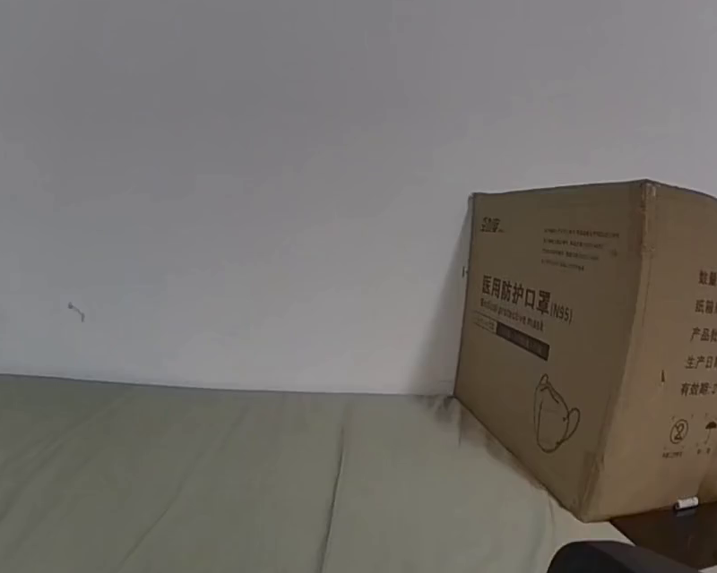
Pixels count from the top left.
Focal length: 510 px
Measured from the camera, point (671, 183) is 1321 mm away.
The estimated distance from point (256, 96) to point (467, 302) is 697 mm.
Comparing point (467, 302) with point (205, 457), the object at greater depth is point (467, 302).
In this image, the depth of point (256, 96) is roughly 1097 mm.
